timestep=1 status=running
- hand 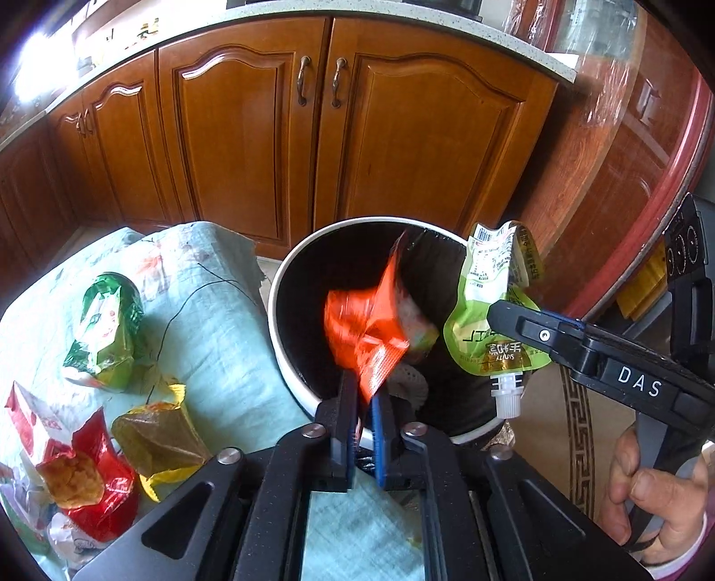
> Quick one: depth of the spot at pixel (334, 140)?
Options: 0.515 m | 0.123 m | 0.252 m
0.515 m
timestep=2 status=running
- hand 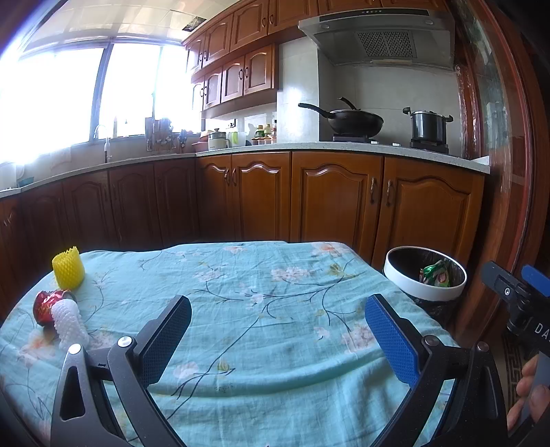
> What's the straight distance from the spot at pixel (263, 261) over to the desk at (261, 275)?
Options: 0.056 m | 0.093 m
0.056 m
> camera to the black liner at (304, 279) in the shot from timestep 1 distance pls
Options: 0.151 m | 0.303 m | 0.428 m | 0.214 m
0.214 m
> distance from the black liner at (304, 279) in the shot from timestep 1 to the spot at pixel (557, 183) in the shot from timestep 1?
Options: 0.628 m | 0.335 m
0.628 m
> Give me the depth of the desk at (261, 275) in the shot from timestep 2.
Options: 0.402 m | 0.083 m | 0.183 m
0.402 m
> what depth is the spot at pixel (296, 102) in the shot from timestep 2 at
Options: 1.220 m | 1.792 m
1.220 m
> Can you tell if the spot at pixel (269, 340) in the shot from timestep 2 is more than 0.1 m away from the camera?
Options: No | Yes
Yes
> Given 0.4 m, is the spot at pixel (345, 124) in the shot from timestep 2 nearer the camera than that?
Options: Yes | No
No
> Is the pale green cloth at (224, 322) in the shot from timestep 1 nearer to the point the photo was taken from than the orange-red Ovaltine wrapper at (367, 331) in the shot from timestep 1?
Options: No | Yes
No
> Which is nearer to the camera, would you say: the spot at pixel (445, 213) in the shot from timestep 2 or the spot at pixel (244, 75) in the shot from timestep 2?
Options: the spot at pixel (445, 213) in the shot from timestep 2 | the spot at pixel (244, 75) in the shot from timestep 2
the spot at pixel (445, 213) in the shot from timestep 2
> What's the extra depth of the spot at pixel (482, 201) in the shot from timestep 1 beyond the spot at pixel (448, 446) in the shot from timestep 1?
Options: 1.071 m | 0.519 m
0.519 m
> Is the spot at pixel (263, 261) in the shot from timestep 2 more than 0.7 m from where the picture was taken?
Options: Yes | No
No
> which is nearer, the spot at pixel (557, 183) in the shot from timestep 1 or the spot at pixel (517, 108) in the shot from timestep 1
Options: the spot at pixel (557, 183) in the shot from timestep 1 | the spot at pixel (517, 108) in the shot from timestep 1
the spot at pixel (517, 108) in the shot from timestep 1
